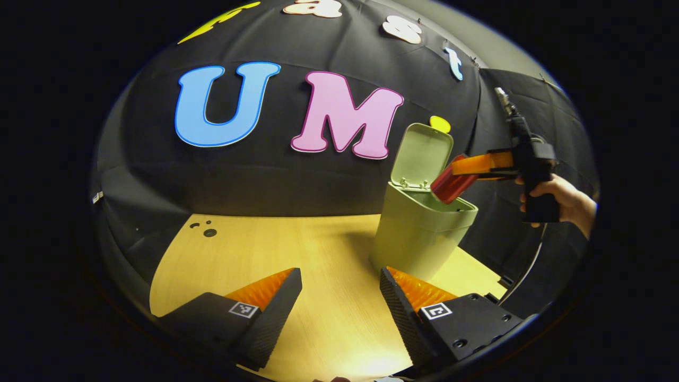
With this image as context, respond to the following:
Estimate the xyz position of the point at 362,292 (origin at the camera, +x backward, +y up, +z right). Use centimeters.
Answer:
(-37.0, -28.4, 5.5)

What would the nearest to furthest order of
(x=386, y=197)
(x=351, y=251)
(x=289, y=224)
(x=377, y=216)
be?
(x=386, y=197) → (x=351, y=251) → (x=289, y=224) → (x=377, y=216)

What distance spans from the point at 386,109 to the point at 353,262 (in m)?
0.597

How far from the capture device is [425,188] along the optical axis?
0.486 metres

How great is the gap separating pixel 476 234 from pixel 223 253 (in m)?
1.347

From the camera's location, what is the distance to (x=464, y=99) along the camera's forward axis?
58.3 cm

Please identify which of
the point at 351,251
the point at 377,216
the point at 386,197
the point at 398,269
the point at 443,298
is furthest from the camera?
the point at 377,216

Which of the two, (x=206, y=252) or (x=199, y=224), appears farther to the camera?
(x=199, y=224)

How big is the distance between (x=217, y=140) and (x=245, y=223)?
0.364 m

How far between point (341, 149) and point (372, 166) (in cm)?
15.1

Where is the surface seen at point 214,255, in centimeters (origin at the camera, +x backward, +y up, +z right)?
(-37.6, -20.3, -37.8)

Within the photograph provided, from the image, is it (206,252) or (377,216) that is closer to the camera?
(206,252)

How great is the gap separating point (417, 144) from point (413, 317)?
450 millimetres

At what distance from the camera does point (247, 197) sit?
54.9cm

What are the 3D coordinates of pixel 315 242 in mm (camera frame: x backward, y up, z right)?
(-553, -179, -86)

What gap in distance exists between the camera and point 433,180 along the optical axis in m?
0.483

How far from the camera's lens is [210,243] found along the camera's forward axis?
41.7cm

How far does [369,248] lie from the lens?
563mm

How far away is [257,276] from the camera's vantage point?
1.175 feet

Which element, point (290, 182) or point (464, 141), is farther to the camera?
point (464, 141)

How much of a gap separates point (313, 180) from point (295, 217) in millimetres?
207

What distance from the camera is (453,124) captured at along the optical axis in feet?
2.110

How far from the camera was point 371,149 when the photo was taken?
1.915 feet
